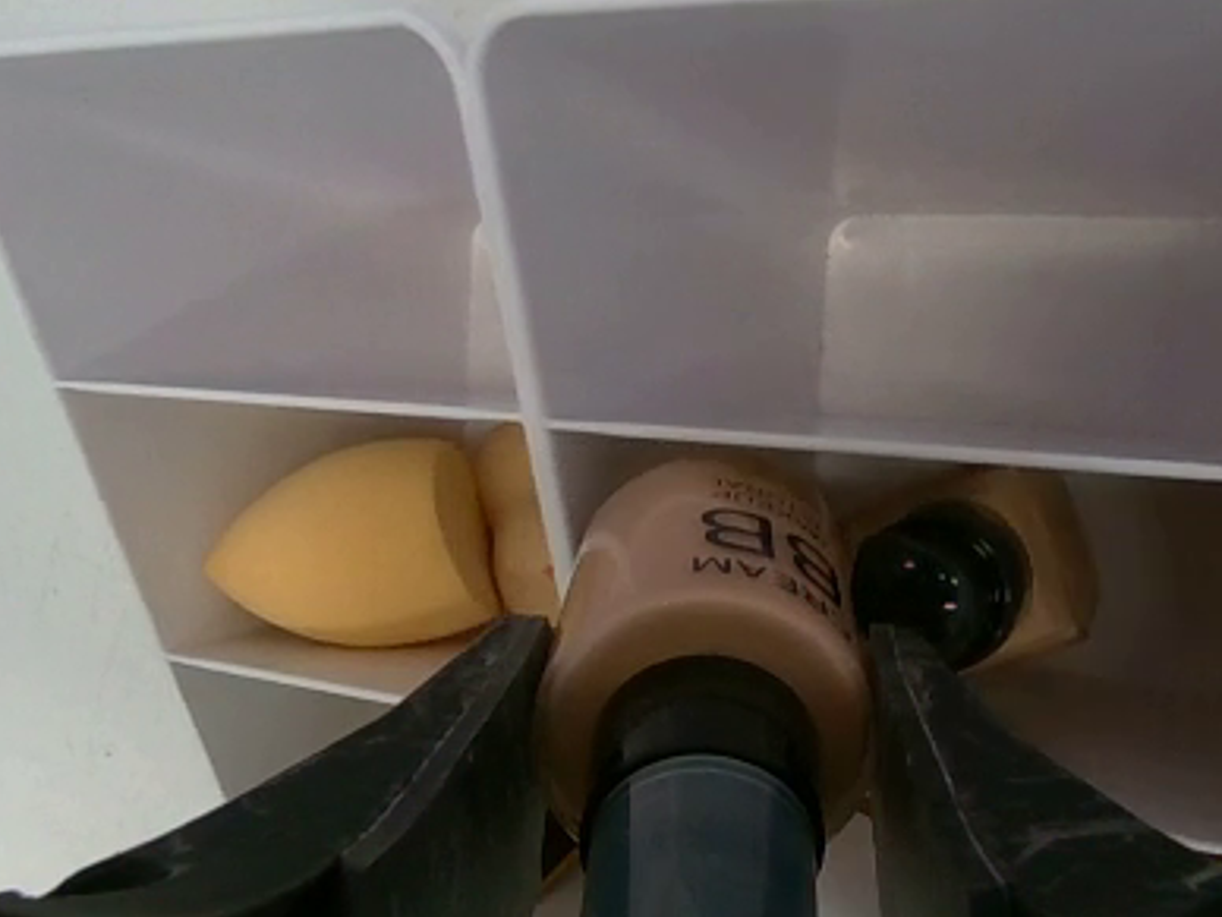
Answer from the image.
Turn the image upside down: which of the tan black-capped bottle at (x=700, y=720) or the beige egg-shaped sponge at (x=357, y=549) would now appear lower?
The beige egg-shaped sponge.

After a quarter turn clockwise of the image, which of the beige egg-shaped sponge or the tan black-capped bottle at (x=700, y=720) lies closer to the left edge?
The tan black-capped bottle.

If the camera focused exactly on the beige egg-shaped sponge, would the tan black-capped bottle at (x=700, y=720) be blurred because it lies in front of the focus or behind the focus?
In front of the focus.

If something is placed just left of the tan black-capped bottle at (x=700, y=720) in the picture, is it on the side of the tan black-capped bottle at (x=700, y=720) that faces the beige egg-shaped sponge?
Yes.

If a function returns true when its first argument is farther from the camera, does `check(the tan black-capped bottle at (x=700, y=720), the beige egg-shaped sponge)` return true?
No.

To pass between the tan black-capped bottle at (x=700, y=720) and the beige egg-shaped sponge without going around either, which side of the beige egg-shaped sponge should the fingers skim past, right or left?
Right.

